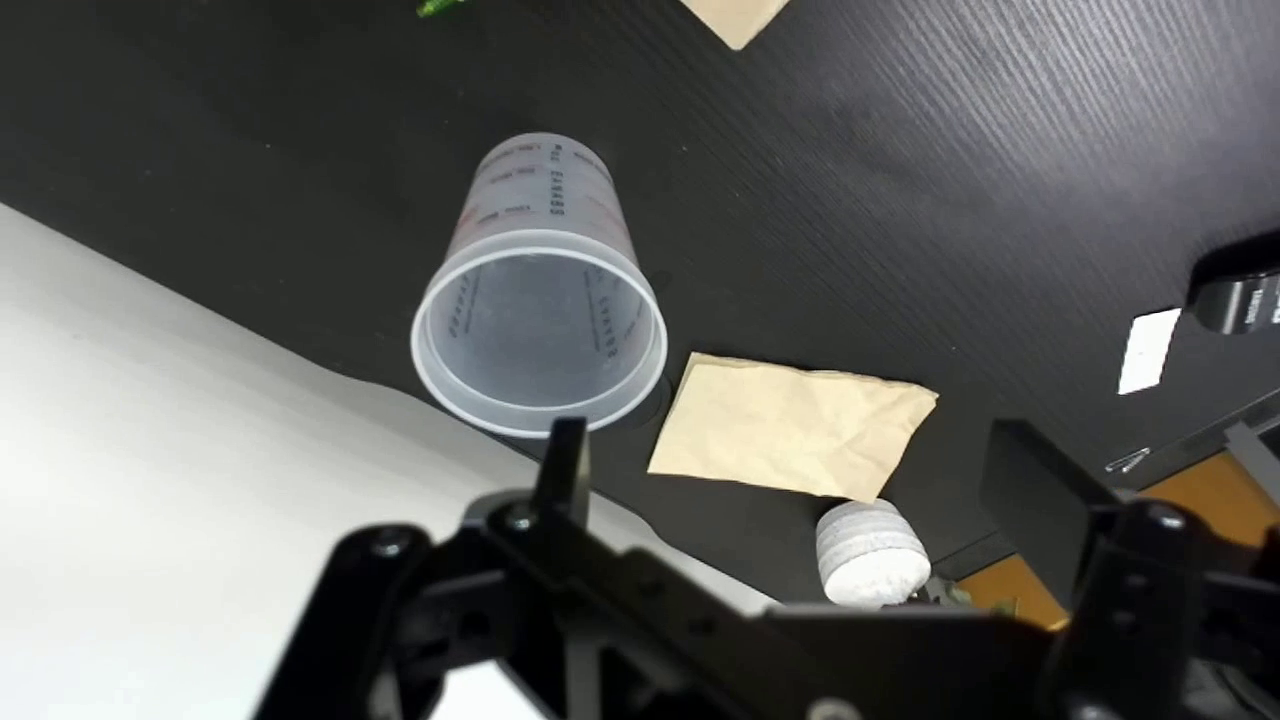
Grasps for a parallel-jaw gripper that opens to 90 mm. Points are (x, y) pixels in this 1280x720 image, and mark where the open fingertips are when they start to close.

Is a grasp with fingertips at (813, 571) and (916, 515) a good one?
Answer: Yes

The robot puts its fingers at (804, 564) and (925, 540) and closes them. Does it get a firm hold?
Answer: Yes

